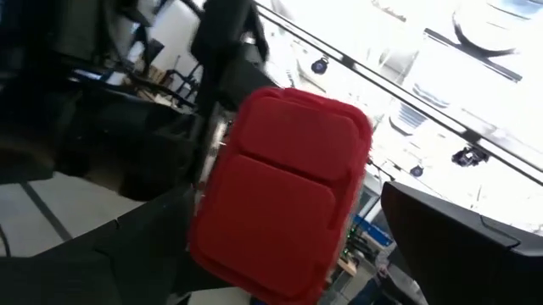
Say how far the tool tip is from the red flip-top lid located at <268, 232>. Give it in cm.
about 2.8 cm

